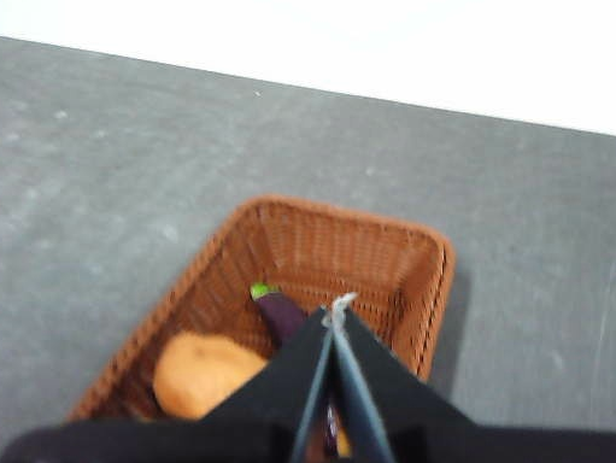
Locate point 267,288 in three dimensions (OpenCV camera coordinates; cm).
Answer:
(-3.3, 4.7, 44.6)

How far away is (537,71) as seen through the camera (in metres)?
0.692

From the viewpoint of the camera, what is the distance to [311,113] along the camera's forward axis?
740mm

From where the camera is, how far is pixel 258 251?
48.6cm

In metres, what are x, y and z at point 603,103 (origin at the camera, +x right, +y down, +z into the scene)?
(0.386, -0.168, 0.689)

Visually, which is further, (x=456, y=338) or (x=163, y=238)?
(x=163, y=238)

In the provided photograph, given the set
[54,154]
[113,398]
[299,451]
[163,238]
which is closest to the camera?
[299,451]

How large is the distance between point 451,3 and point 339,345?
674mm

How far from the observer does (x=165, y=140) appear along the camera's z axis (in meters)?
0.681

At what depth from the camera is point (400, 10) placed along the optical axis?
704 mm

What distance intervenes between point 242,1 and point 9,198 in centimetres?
40.5

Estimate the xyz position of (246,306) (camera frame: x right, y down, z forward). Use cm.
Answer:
(-5.1, 6.3, 46.2)

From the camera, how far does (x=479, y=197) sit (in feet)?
1.952

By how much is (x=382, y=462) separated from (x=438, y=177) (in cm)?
57.3

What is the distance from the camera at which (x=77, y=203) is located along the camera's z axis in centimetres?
58.1

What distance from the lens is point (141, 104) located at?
2.474ft

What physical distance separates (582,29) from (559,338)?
1.351ft

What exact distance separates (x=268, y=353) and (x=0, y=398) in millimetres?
191

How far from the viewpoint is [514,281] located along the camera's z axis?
0.497m

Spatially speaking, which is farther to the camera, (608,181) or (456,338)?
(608,181)

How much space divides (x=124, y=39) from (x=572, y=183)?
27.15 inches

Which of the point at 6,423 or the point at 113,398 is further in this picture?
the point at 6,423

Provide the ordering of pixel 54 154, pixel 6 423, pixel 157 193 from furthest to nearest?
pixel 54 154
pixel 157 193
pixel 6 423
